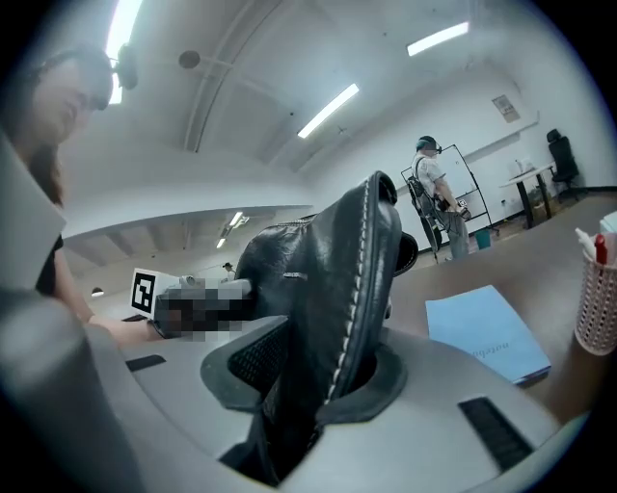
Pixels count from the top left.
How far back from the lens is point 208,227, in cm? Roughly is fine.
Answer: Depth: 521 centimeters.
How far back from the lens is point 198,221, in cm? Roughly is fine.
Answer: Depth: 449 centimeters.
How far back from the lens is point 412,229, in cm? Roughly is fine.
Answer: Depth: 274 centimeters.
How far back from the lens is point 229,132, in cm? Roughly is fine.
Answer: Depth: 209 centimeters.
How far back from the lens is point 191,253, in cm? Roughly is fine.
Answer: Depth: 575 centimeters.
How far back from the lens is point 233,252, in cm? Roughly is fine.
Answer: Depth: 682 centimeters.
